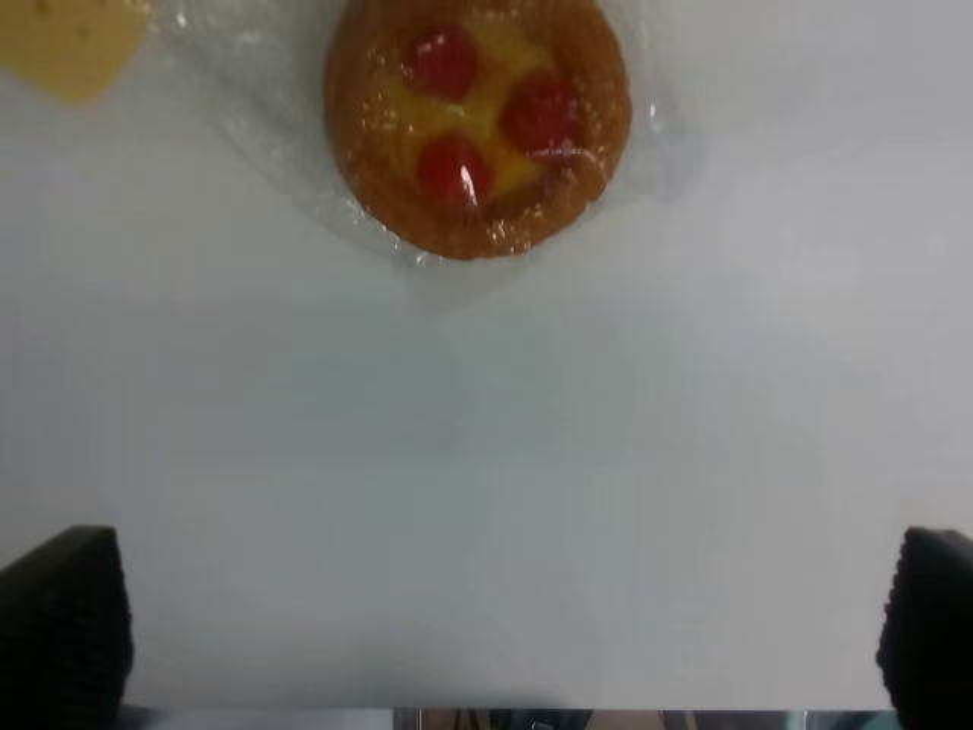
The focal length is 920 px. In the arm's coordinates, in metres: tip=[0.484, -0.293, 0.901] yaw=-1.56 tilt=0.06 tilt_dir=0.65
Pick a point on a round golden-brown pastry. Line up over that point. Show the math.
Round golden-brown pastry: at (478, 114)
Spot straight below the gripper: (502, 289)
Offset right in the picture ≈ -0.006 m
Offset up in the picture ≈ 0.050 m
Picture right, in the arm's axes = (cos(yaw), sin(yaw)) = (cos(-1.56), sin(-1.56)) = (0.011, -1.000)
Picture up, in the arm's axes = (-sin(yaw), cos(yaw)) = (1.000, 0.011)
Move = offset right · picture right + offset up · picture up = -0.006 · (0.011, -1.000) + 0.050 · (1.000, 0.011) = (0.050, 0.007) m
New position = tip + move = (0.484, -0.293) + (0.050, 0.007) = (0.534, -0.286) m
Distance to move = √(0.050² + 0.007²) = 0.050 m
Lined up already (within 0.02 m)? 0.050 ≥ 0.02, so no
